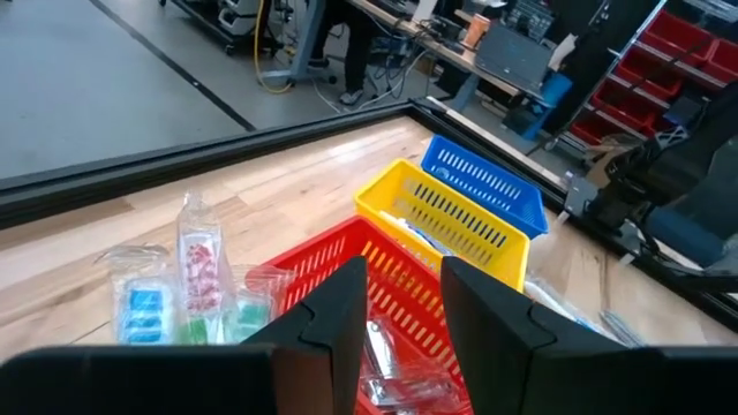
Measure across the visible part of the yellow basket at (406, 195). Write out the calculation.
Physical size ≈ 15.3 cm
Edges: (369, 183), (524, 280)
Size in the image = √((524 − 369)² + (280 − 183)²) = 183 px
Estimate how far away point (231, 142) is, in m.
0.36
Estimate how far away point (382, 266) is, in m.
0.28
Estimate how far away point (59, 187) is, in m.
0.24
